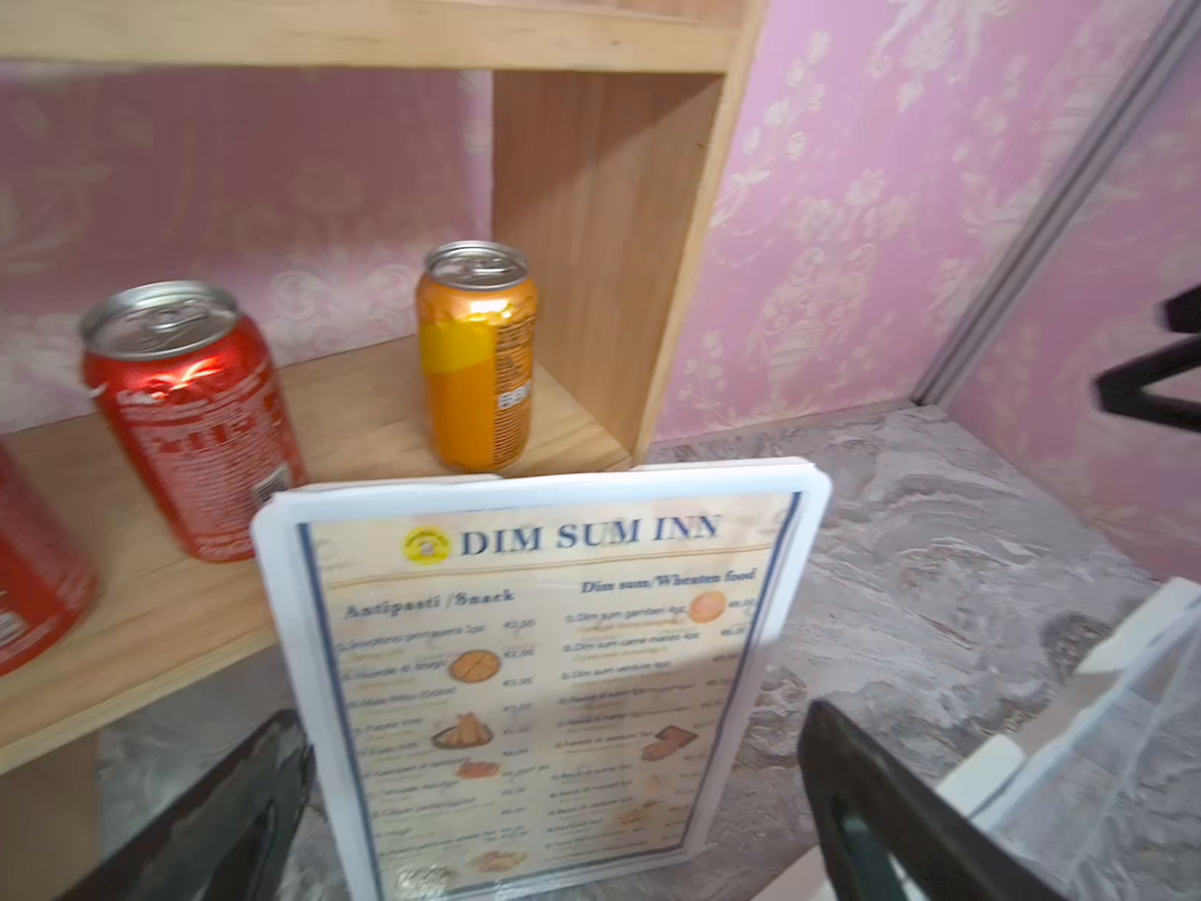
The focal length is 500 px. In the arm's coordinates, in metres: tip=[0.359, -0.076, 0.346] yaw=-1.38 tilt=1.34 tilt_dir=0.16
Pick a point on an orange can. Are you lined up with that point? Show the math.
Orange can: pixel (479, 351)
Spot straight below the gripper: below the picture
Offset right in the picture ≈ -0.034 m
Offset up in the picture ≈ 0.180 m
Picture right, in the arm's axes = (cos(yaw), sin(yaw)) = (cos(-1.38), sin(-1.38)) = (0.190, -0.982)
Picture up, in the arm's axes = (-sin(yaw), cos(yaw)) = (0.982, 0.190)
Move = offset right · picture right + offset up · picture up = -0.034 · (0.190, -0.982) + 0.180 · (0.982, 0.190) = (0.170, 0.068) m
Target = tip + move = (0.359, -0.076) + (0.170, 0.068) = (0.529, -0.008) m
Length of the move = √(0.170² + 0.068²) = 0.183 m
Lined up (within 0.02 m)? 0.183 ≥ 0.02, so no
